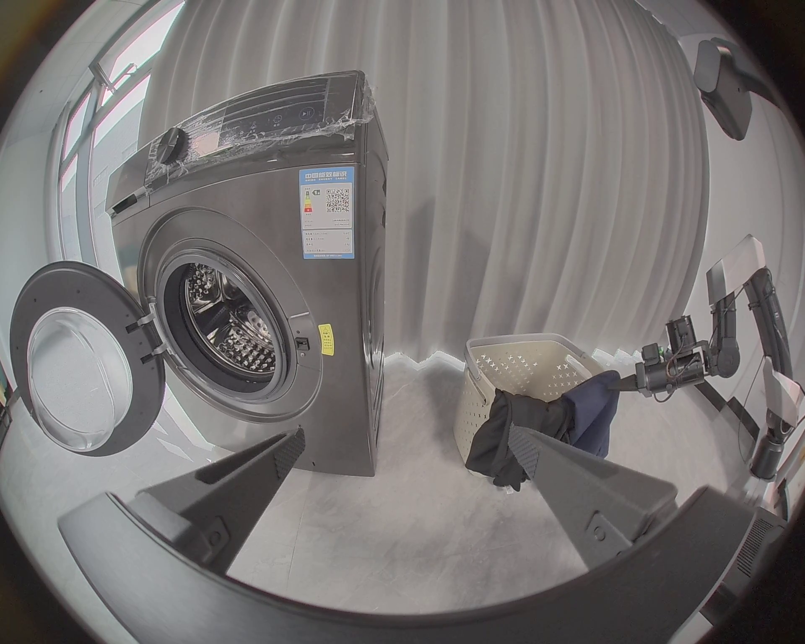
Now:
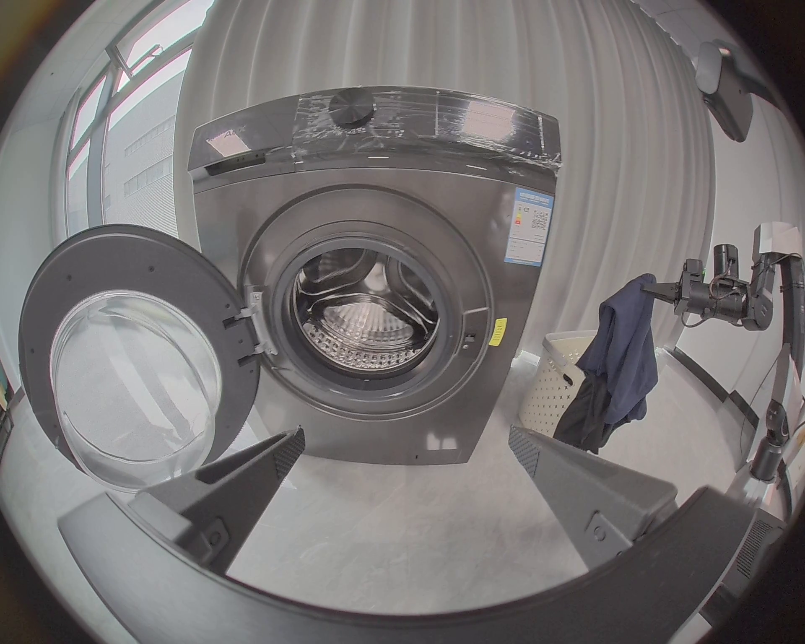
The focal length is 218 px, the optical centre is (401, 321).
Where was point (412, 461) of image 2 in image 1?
[314, 468]
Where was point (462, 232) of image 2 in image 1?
[255, 235]
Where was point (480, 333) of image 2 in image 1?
[312, 340]
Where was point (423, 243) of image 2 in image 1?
[233, 251]
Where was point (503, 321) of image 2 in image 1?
[327, 327]
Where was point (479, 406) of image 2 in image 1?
[348, 420]
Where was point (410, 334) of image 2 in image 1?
hidden
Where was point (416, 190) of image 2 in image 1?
[213, 204]
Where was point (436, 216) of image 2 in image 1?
[234, 223]
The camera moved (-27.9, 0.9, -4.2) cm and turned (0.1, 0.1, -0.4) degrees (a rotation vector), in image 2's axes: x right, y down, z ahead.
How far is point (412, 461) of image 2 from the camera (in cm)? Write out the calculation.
Match in image 1: (314, 468)
Lens distortion: too large to triangulate
Depth ≈ 55.7 cm
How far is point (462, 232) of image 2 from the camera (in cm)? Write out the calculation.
Match in image 1: (255, 235)
Lens distortion: too large to triangulate
Depth ≈ 28.8 cm
